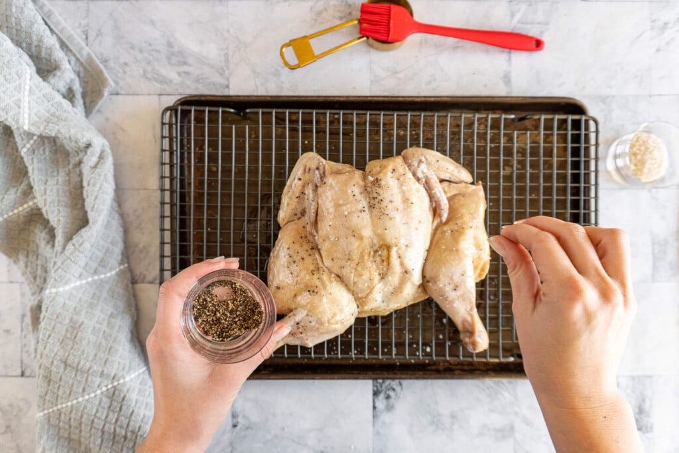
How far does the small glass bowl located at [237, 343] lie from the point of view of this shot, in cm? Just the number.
41.3
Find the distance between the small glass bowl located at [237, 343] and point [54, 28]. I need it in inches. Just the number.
14.0
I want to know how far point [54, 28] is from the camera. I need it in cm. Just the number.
53.0
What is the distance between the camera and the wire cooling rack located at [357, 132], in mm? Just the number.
539
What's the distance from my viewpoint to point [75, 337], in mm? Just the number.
505
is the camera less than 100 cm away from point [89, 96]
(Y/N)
Y.
